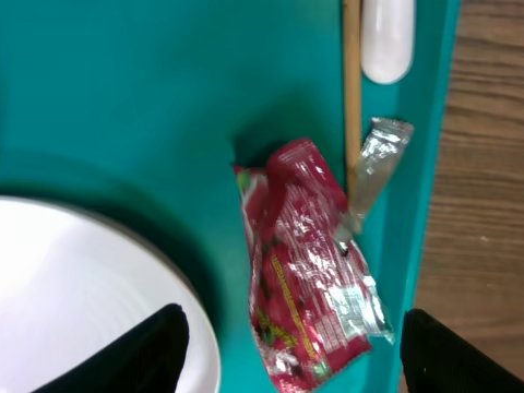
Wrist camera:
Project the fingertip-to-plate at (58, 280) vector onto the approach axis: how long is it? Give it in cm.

7.5 cm

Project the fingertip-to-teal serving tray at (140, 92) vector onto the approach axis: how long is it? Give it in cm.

8.9 cm

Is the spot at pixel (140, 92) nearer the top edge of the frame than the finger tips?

yes

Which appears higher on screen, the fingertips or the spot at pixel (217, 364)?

the fingertips

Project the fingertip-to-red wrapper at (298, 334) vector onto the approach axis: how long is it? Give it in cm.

5.3 cm

